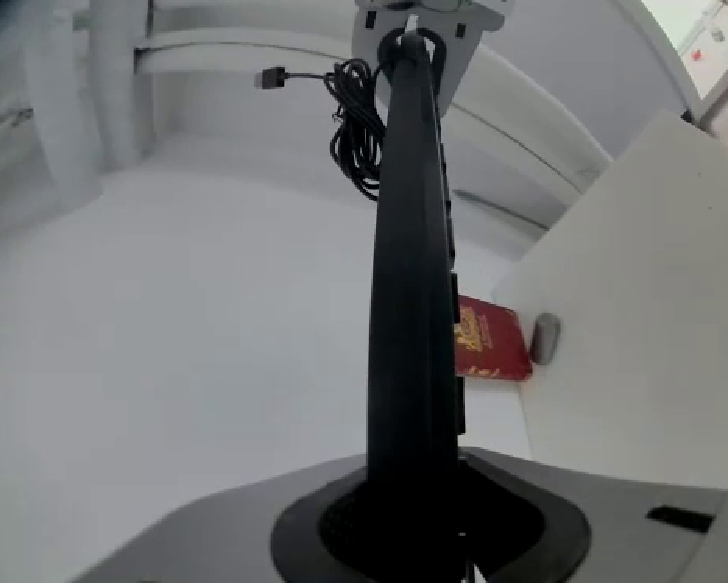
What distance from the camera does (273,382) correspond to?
1.115 ft

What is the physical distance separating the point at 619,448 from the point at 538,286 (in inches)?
14.19

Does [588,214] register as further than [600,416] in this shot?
Yes

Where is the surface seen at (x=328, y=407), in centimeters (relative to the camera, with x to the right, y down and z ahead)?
(-5.9, 17.2, 33.2)

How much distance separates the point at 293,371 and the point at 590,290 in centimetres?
52.9

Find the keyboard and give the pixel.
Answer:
[412, 286]

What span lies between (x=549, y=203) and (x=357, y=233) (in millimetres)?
1013

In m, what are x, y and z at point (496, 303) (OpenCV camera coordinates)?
(0.355, 0.025, 0.568)

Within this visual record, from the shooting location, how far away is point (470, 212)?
882 mm

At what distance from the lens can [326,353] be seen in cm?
38.8

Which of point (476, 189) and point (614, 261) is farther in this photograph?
point (476, 189)

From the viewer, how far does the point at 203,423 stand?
0.281 metres

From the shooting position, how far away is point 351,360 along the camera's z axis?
0.389 metres

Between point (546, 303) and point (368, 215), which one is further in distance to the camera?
point (368, 215)

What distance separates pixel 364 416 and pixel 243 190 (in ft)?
2.074

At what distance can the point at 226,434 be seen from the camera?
0.917ft

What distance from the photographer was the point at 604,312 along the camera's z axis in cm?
26.7

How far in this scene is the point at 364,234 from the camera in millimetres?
606
